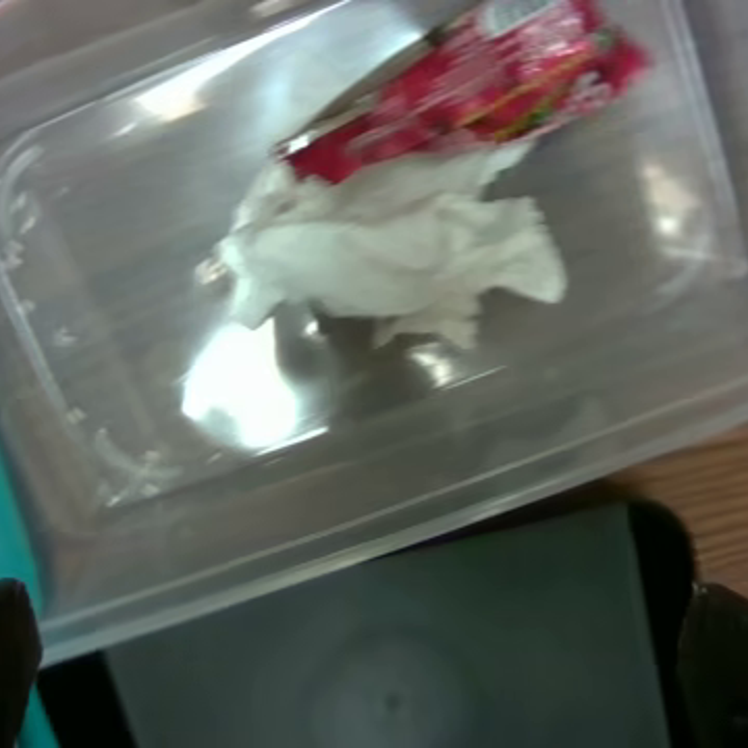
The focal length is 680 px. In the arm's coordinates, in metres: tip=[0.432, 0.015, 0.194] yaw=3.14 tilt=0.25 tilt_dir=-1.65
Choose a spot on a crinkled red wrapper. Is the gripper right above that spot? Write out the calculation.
Crinkled red wrapper: at (530, 63)
Where the gripper would land: (349, 370)
Offset right in the image ≈ 0.064 m
Offset up in the image ≈ 0.117 m
Image right, in the arm's axes = (cos(yaw), sin(yaw)) = (cos(3.14), sin(3.14)) = (-1.000, 0.002)
Image up, in the arm's axes = (-sin(yaw), cos(yaw)) = (-0.002, -1.000)
Move = offset right × image right + offset up × image up = 0.064 × (-1.000, 0.002) + 0.117 × (-0.002, -1.000) = (-0.064, -0.117) m
New position = tip + move = (0.432, 0.015) + (-0.064, -0.117) = (0.368, -0.102) m
Length of the move = √((-0.064)² + (-0.117)²) = 0.133 m
Lined up (within 0.02 m)? 0.133 ≥ 0.02, so no
